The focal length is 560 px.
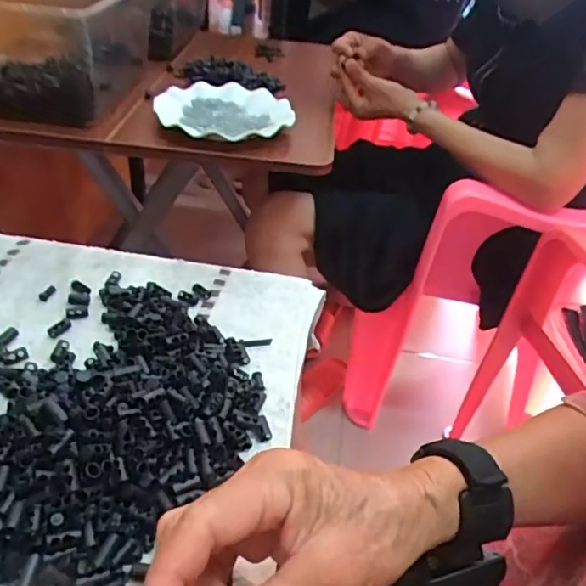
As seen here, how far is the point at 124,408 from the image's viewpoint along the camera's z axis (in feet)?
1.19

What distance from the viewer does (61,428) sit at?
336 mm

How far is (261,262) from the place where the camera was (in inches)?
35.17

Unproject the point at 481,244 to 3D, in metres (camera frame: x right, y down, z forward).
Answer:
(0.274, -0.071, 0.808)

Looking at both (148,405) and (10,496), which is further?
(148,405)

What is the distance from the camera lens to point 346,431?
105.5cm

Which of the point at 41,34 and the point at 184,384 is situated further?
the point at 41,34

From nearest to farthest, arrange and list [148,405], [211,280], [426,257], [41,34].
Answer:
[148,405] < [211,280] < [426,257] < [41,34]

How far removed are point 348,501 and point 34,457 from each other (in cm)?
19.1

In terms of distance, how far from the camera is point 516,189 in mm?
733

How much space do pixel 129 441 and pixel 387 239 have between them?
1.867 ft

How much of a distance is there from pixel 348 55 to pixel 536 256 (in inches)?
15.62

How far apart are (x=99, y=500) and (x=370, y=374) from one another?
2.405ft

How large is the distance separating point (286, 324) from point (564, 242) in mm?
429

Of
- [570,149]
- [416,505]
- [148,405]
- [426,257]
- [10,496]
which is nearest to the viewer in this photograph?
[416,505]

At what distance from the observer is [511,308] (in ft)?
2.66

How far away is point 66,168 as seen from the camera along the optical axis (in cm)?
131.4

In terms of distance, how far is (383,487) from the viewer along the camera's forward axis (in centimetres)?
26.7

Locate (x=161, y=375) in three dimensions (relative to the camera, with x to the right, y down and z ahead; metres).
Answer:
(-0.093, 0.059, 0.397)

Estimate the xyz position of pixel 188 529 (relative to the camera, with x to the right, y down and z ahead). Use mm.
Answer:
(-43, 97, 229)

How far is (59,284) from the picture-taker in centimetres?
49.8

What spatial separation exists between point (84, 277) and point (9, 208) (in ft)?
3.87

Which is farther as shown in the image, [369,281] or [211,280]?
[369,281]
